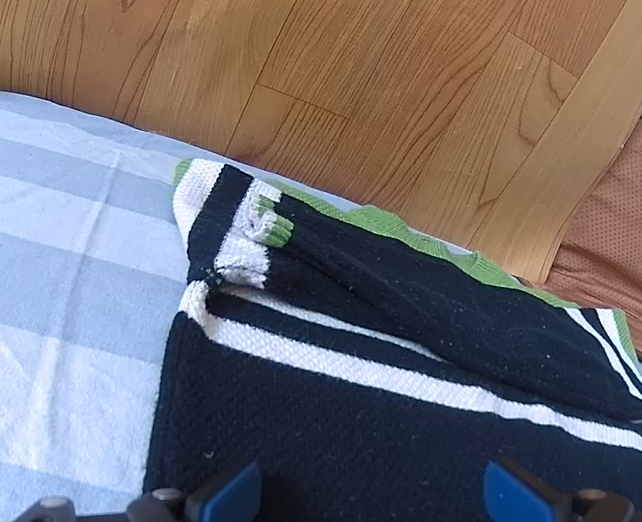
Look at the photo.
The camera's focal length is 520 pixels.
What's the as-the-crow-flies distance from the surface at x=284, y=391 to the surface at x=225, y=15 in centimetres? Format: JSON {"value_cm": 31.7}
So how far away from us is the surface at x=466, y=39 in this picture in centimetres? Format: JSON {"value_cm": 41.7}
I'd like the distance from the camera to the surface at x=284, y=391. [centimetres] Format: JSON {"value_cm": 19.5}
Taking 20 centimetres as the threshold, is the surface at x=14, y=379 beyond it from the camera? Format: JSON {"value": false}
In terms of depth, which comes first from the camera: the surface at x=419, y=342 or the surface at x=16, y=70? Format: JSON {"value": "surface at x=419, y=342"}
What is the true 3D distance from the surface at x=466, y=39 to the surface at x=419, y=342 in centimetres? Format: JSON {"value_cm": 29.5}
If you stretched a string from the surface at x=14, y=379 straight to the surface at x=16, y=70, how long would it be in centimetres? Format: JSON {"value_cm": 33.7}
